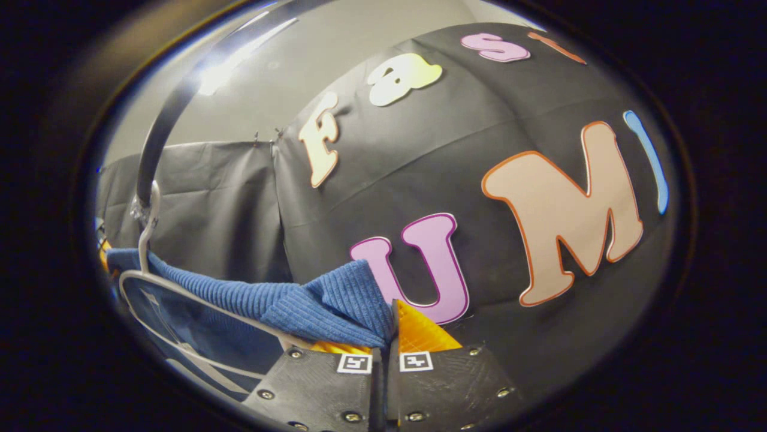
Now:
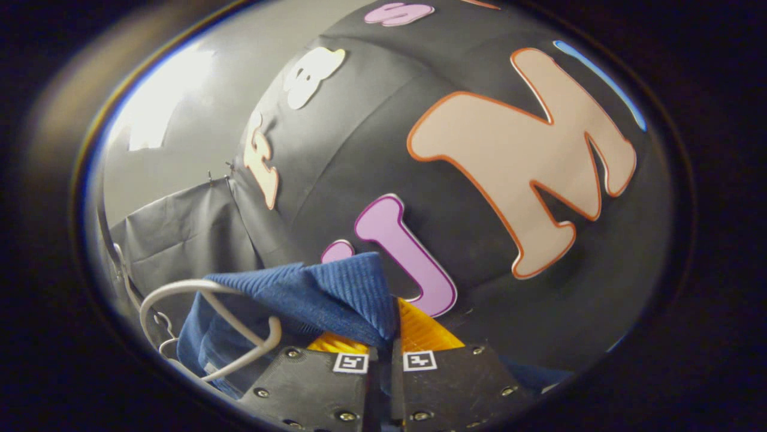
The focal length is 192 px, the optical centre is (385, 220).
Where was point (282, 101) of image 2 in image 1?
[362, 92]
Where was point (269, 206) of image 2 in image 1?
[314, 184]
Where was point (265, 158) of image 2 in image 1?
[327, 139]
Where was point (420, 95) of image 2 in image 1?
[502, 141]
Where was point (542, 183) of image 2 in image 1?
[564, 239]
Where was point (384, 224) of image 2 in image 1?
[433, 236]
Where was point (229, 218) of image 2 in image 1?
[263, 181]
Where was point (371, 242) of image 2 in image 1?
[412, 247]
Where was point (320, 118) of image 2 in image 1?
[403, 124]
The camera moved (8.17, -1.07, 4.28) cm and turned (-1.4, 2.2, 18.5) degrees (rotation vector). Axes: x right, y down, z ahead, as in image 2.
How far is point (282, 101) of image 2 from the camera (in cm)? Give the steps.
Same point in image 1: (362, 92)
Lens distortion: too large to triangulate
Estimated depth ≈ 40.7 cm
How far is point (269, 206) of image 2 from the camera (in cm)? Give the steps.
Same point in image 1: (314, 184)
Lens distortion: too large to triangulate
Estimated depth ≈ 52.3 cm
